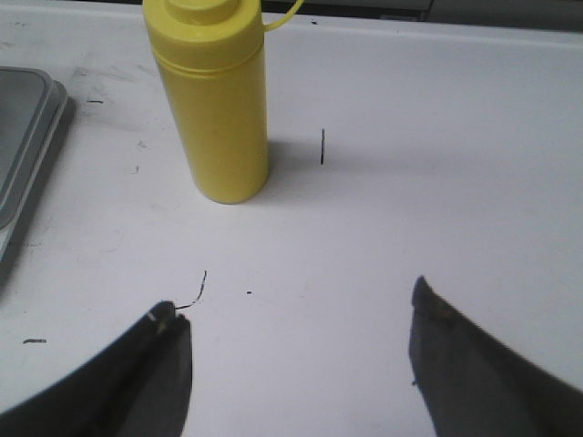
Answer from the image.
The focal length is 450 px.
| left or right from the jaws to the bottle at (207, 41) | left |
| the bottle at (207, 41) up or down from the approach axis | up |
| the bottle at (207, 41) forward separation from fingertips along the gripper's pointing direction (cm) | 13.7 |
